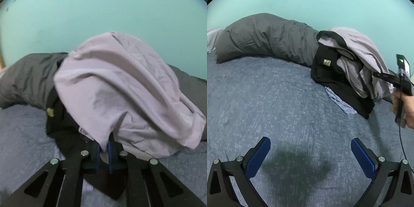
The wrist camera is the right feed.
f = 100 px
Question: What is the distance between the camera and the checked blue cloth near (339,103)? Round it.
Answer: roughly 37 cm

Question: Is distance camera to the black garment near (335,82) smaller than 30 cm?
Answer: no

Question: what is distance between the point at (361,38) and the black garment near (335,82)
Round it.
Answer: roughly 23 cm

